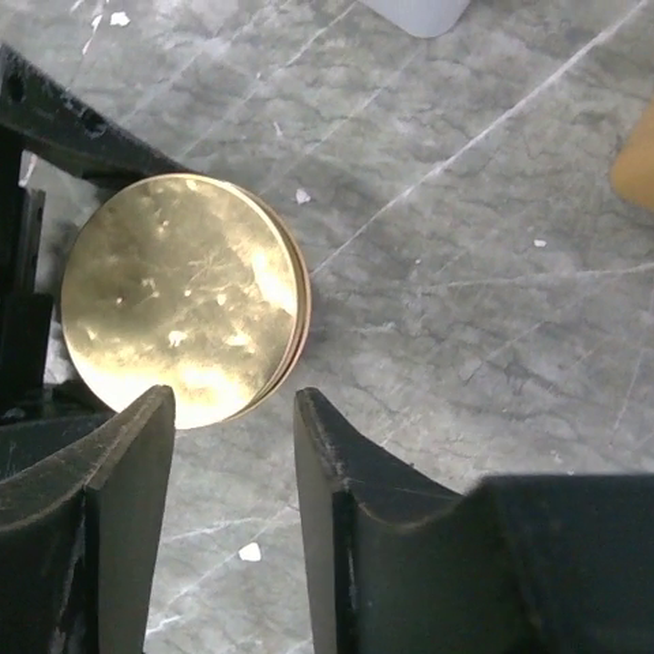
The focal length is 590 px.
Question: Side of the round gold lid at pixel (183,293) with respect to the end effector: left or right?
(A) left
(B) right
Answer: (A) left

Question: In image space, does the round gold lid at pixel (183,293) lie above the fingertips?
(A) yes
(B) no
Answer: (A) yes

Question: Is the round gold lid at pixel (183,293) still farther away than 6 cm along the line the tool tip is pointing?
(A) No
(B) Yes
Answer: (A) No

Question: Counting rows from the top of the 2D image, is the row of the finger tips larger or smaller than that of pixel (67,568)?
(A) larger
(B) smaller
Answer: (B) smaller

